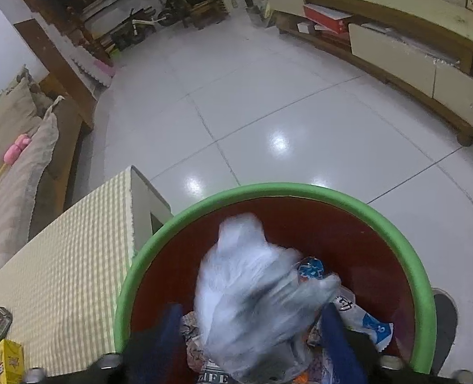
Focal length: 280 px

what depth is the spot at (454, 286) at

49.1 centimeters

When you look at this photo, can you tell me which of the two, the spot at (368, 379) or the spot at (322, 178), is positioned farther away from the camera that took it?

The spot at (322, 178)

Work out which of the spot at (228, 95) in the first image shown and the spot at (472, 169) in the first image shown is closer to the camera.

The spot at (472, 169) in the first image shown

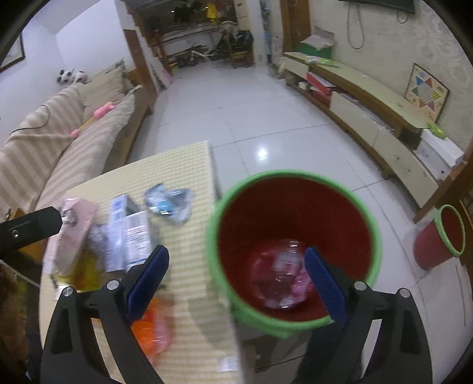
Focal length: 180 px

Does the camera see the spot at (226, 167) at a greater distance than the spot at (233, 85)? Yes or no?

No

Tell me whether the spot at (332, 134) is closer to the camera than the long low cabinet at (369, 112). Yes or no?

No

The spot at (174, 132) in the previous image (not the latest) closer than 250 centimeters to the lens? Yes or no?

Yes

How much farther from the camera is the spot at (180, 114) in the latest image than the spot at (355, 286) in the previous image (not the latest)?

131.7 centimeters

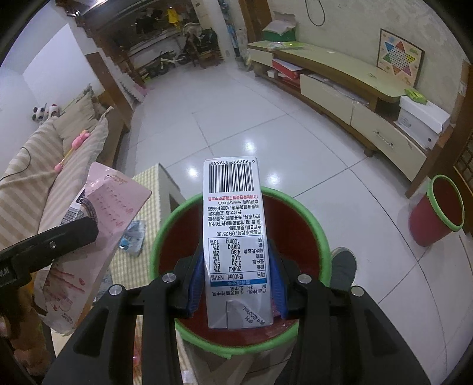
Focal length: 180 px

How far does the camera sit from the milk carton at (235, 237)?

10.5 centimeters

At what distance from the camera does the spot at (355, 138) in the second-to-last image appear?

103.9 centimeters

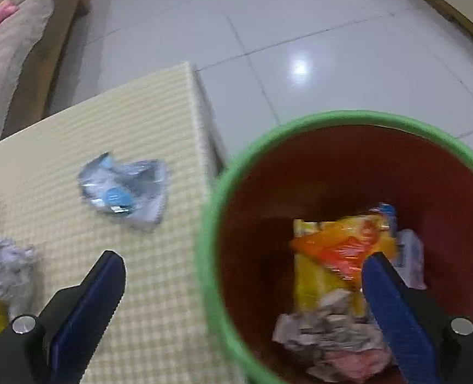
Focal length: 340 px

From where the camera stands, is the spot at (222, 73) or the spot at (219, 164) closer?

The spot at (219, 164)

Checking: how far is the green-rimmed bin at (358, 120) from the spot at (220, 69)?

89.6 centimeters

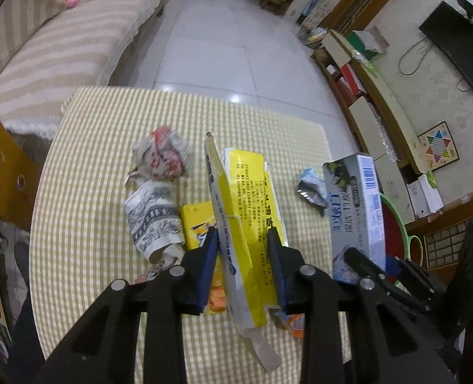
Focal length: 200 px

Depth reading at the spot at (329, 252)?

31.3 centimeters

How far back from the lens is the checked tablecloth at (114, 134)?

25.8 centimeters

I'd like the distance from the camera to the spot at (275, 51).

140.9 centimeters

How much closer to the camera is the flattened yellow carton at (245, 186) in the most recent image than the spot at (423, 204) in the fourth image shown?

17.2 centimeters

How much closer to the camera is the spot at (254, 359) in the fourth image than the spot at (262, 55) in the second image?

211.1 centimeters

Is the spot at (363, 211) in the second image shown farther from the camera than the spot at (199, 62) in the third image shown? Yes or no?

No

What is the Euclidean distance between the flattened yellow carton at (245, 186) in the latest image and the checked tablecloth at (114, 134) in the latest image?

24.3 centimeters

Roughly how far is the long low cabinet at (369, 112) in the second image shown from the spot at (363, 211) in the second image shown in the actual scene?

98.4 centimeters

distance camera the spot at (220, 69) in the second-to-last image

108.5 centimeters

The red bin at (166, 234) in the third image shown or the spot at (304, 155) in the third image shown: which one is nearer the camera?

The red bin at (166, 234) in the third image shown

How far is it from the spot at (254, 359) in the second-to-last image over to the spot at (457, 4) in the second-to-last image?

126.8 centimeters

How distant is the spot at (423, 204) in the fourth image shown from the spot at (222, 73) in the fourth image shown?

89.2 centimeters

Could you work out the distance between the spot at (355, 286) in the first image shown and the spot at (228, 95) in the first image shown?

127.2 centimeters

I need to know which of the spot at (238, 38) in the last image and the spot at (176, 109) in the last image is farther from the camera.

The spot at (238, 38) in the last image

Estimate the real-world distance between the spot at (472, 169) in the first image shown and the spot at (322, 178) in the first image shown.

53.3 centimeters

